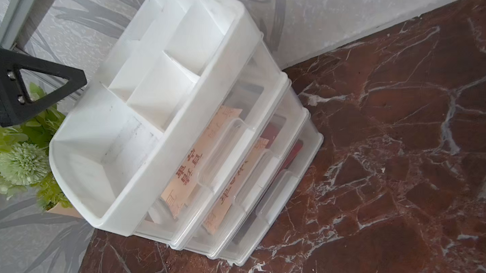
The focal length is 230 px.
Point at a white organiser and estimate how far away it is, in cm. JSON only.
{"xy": [189, 60], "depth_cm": 25.6}
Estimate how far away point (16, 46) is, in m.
0.618
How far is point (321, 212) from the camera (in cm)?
32.2
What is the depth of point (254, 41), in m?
0.222
